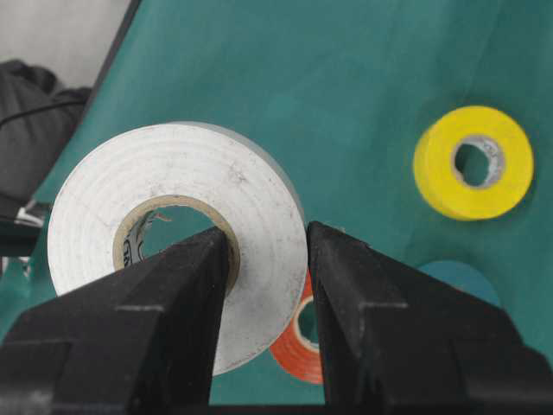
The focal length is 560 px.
Query: the camera and the white tape seen at <173, 228> more than 9.7 in apart? (Y/N)
Result: Y
Query: How far is pixel <364, 73> from where the picture was taken? Round it.
Result: 14 in
Query: The white tape seen at <173, 228> to pixel <248, 345>, how far? Round it.
Result: 8 in
Query: Quick one: depth of pixel <355, 161>? Round it.
Result: 14 in
